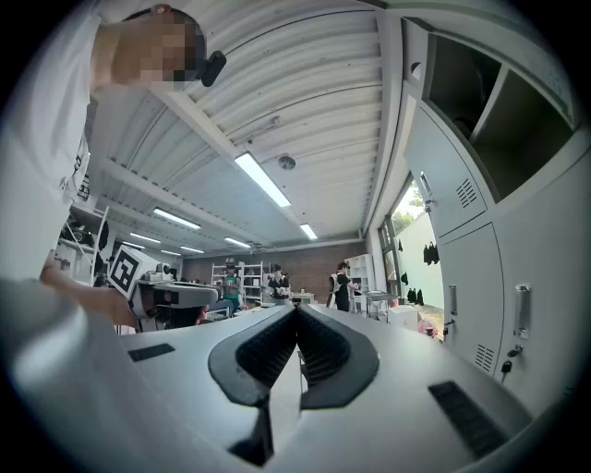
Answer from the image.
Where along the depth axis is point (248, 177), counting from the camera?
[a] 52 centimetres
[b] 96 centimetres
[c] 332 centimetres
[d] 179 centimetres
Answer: d
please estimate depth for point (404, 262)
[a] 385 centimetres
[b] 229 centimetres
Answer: b
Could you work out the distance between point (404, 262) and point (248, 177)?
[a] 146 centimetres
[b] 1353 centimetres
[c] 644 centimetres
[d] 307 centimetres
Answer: d
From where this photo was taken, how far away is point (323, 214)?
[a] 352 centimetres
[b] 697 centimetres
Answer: a
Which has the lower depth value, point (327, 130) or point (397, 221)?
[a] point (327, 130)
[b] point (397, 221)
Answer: a
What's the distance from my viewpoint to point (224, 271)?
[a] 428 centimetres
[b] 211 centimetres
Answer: a
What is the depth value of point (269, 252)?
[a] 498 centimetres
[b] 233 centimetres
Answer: a
